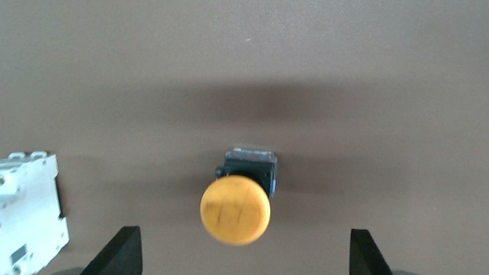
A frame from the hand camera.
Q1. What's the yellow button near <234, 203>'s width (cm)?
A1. 3.8cm

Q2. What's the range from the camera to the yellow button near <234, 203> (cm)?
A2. 19.5cm

